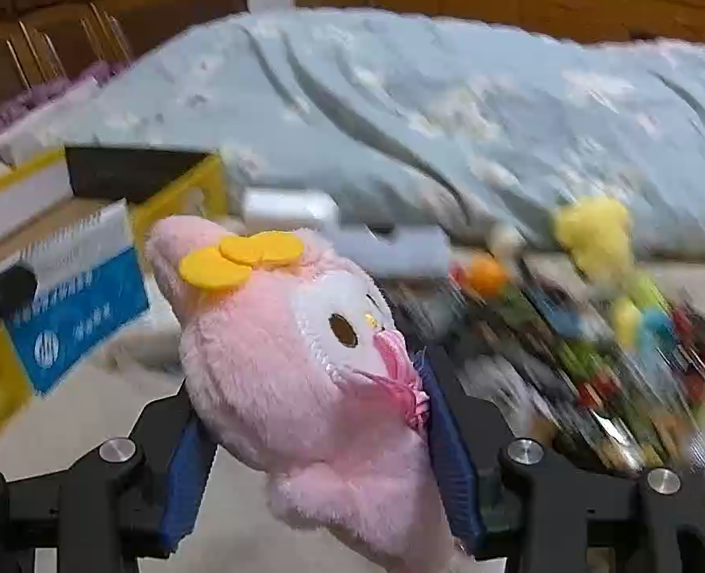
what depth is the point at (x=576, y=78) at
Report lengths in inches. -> 24.7 in.
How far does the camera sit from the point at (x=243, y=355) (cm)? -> 9.6 cm.
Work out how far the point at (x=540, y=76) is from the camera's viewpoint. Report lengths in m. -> 0.639 m.
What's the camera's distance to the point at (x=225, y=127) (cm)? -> 72.7 cm.
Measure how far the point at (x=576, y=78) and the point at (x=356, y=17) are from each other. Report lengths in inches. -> 19.0 in.
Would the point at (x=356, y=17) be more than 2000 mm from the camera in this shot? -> No.
